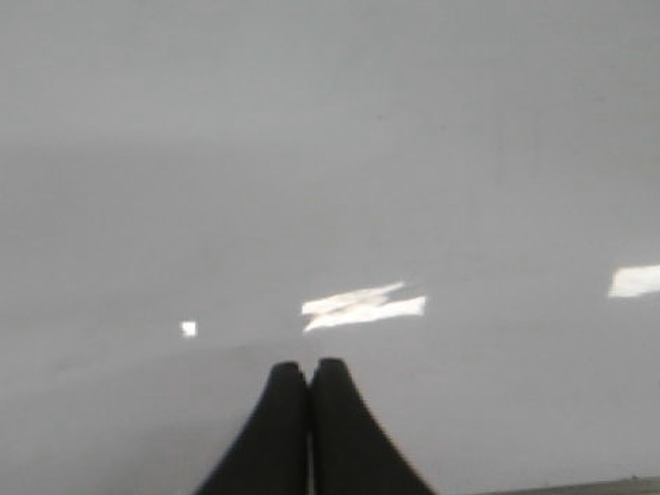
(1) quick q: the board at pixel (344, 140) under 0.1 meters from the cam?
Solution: no
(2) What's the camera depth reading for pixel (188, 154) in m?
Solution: Its depth is about 0.160 meters.
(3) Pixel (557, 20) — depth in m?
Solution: I'd say 0.166 meters.
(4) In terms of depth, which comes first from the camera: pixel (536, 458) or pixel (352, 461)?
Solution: Pretty sure it's pixel (352, 461).
